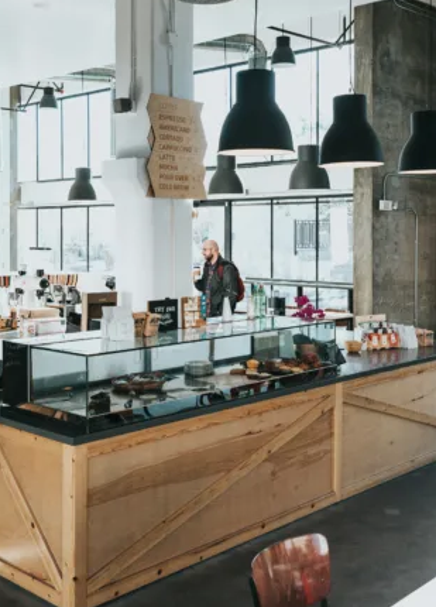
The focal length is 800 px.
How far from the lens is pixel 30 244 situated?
60.6 ft

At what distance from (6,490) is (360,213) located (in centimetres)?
710

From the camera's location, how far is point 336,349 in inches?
231

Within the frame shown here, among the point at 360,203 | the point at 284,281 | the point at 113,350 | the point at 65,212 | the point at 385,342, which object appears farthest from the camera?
the point at 65,212

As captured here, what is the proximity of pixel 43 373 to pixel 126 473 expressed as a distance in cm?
70

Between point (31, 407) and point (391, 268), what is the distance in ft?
23.7

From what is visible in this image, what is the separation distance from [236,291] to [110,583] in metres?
3.99

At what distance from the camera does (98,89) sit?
682 inches

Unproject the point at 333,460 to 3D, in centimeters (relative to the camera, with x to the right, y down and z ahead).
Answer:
(83, 113, 574)

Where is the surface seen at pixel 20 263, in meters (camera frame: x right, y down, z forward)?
(-4.46, -0.91, 17.99)

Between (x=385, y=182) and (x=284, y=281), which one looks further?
(x=284, y=281)

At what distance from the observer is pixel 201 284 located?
304 inches

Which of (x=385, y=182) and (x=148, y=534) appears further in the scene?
(x=385, y=182)

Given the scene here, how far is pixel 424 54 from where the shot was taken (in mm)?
11141

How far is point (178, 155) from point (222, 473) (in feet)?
9.29

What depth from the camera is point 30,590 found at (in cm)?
429

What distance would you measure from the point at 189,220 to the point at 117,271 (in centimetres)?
75

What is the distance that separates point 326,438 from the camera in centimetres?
564

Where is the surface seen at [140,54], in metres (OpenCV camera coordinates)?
(-0.63, -2.03, 6.50)

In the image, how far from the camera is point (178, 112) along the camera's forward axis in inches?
255

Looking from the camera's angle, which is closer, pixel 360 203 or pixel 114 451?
pixel 114 451

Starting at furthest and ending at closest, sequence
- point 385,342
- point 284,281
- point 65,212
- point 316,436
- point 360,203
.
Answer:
1. point 65,212
2. point 284,281
3. point 360,203
4. point 385,342
5. point 316,436

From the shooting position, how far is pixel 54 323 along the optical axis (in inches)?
320
